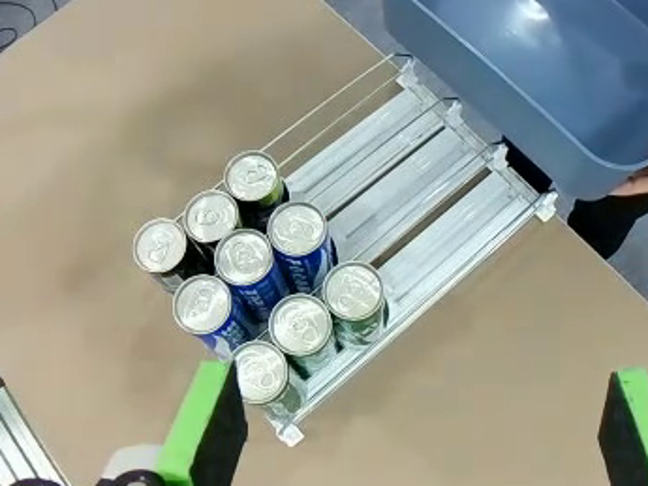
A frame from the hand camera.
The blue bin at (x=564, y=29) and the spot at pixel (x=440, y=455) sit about 42.8 centimeters from each other.
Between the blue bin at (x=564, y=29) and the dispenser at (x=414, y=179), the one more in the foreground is the blue bin.
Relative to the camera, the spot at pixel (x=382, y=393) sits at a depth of 67.1 centimeters.
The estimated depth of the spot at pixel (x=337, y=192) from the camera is 74.3 centimeters.
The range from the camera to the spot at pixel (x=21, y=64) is 85.7 centimeters.
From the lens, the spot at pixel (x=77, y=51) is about 85.4 centimeters away.
